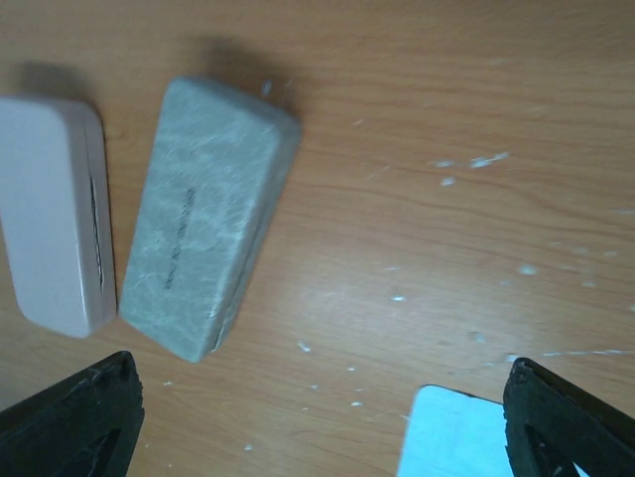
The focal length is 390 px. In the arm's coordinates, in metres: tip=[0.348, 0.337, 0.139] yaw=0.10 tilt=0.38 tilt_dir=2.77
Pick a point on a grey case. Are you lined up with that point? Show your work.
Grey case: at (225, 146)
Spot straight below the gripper: (402, 228)
Offset right in the image ≈ -0.080 m
Offset up in the image ≈ 0.044 m
Image right, in the arm's axes = (cos(yaw), sin(yaw)) = (cos(0.10), sin(0.10)) = (0.995, 0.100)
Image up, in the arm's axes = (-sin(yaw), cos(yaw)) = (-0.100, 0.995)
Move = offset right × image right + offset up × image up = -0.080 × (0.995, 0.100) + 0.044 × (-0.100, 0.995) = (-0.084, 0.036) m
Target = tip + move = (0.348, 0.337) + (-0.084, 0.036) = (0.264, 0.373) m
Distance to move = √((-0.084)² + 0.036²) = 0.091 m
Lined up (within 0.02 m)? 0.091 ≥ 0.02, so no
